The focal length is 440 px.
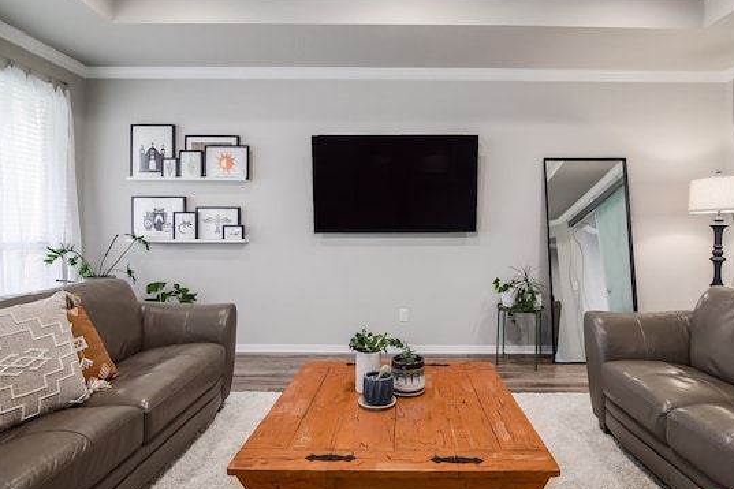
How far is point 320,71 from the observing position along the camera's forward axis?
4.14m

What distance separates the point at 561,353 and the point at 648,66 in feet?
8.88

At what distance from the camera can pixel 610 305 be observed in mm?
4022

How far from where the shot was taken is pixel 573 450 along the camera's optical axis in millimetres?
2356

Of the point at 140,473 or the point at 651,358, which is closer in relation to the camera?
the point at 140,473

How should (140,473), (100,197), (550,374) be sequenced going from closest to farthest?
(140,473) < (550,374) < (100,197)

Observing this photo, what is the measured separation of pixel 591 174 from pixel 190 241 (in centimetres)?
379

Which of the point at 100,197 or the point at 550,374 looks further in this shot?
the point at 100,197

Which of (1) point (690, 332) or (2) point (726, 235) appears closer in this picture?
(1) point (690, 332)

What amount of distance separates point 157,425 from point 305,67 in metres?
3.25

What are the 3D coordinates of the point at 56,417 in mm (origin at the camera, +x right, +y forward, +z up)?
(-1176, 1733, -656)

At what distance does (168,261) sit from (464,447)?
3573 millimetres

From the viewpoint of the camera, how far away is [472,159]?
13.3ft

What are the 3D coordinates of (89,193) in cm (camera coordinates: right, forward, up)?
(-263, 431, 49)

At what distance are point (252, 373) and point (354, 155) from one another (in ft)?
6.90

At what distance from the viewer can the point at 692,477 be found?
1.75 metres

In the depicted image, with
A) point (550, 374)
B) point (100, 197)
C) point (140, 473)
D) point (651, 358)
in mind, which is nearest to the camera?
point (140, 473)

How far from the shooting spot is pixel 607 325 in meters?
2.52

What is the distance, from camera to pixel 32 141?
365 cm

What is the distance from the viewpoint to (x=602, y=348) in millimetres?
2497

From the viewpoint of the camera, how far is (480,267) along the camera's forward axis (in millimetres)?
4168

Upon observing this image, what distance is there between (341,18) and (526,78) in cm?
187

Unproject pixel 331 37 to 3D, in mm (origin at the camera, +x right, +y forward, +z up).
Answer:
(-274, 3461, 1615)
